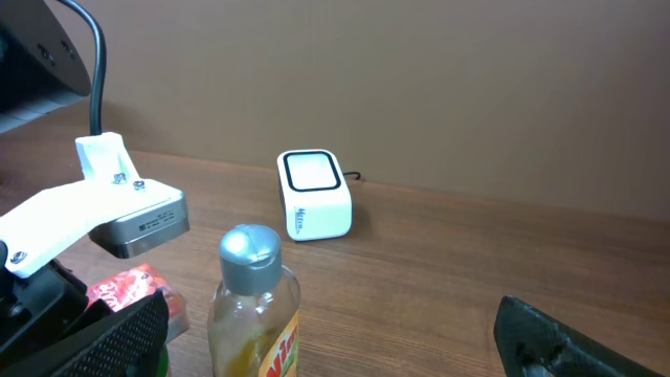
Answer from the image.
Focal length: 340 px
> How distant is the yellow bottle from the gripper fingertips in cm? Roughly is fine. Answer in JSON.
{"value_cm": 9}
